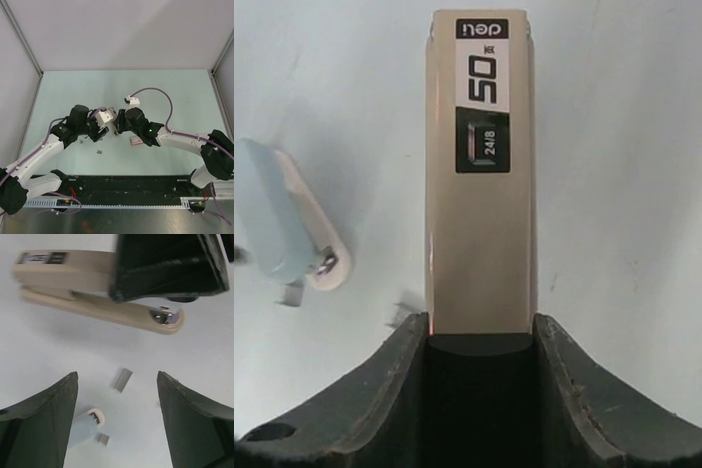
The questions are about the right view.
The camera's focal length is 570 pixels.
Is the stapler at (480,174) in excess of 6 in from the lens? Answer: No
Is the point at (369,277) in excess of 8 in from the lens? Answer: Yes
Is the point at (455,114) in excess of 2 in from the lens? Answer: Yes
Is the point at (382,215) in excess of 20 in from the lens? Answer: No
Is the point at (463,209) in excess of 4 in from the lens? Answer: Yes
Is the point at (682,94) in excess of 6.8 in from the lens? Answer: Yes
